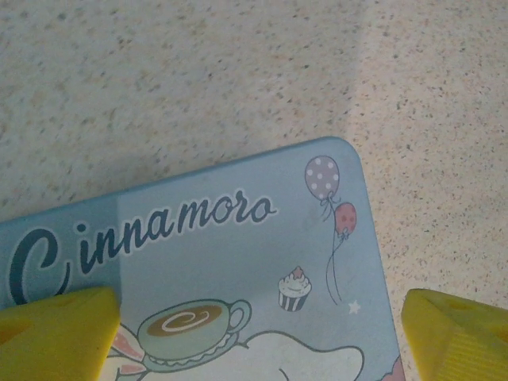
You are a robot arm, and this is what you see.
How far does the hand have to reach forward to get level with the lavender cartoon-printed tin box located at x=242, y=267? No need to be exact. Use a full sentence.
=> Along the tool axis, the lavender cartoon-printed tin box sits beyond the tool tip by 2 centimeters.
